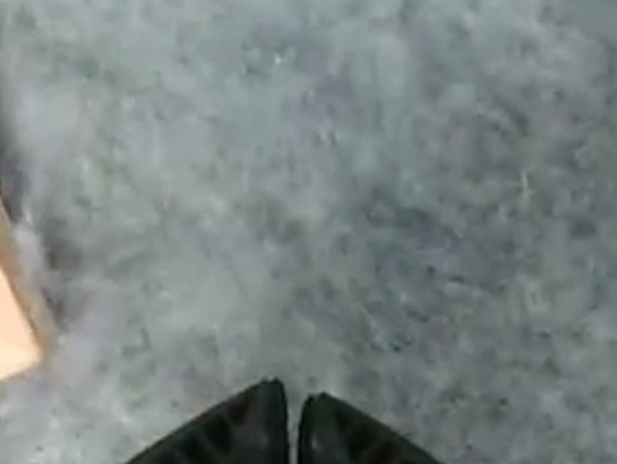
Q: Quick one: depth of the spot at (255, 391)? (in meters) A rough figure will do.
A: 0.12
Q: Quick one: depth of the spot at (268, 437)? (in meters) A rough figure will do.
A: 0.11
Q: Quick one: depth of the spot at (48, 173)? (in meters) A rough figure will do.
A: 0.13
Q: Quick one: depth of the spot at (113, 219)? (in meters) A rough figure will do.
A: 0.13
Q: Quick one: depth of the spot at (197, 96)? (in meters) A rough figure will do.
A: 0.13
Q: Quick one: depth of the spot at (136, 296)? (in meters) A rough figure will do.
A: 0.13
